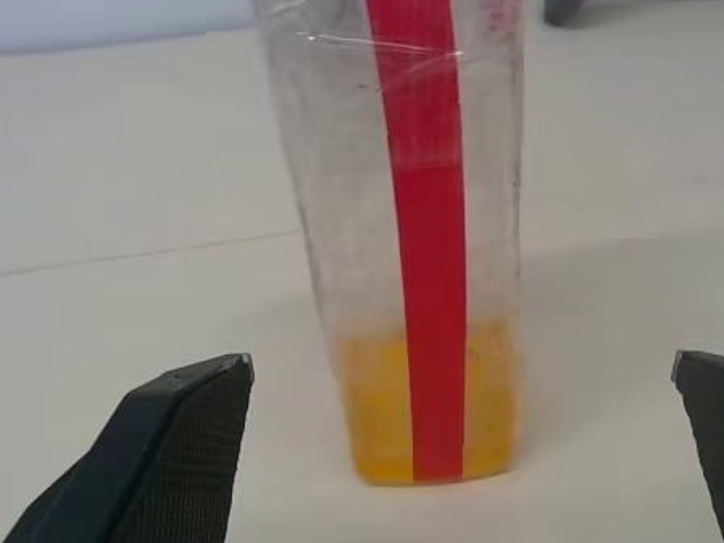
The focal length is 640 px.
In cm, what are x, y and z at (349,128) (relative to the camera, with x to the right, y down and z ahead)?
(-0.2, -2.6, 12.0)

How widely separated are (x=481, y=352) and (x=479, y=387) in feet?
0.035

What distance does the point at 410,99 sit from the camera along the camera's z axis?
0.116m

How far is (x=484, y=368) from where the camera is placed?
0.149m

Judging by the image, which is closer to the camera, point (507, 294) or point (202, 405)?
point (202, 405)

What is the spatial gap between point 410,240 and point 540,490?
0.237ft

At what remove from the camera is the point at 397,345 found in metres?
0.144

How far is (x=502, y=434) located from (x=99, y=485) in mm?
117

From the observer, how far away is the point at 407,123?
0.387 ft

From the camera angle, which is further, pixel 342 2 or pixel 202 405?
pixel 342 2

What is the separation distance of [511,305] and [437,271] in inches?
1.00

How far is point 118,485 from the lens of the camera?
0.206 ft

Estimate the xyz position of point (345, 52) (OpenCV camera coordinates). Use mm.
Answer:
(-3, -38, 114)

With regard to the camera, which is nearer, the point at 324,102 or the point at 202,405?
the point at 202,405

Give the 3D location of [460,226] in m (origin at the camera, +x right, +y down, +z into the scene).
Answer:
(0.020, -0.009, 0.128)

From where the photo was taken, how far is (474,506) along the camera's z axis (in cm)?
15.1

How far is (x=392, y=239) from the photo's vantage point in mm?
130

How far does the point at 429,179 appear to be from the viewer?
4.84 inches

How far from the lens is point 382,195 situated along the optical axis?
12.5cm

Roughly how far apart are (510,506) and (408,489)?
0.085ft

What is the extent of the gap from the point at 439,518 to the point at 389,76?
0.331 ft
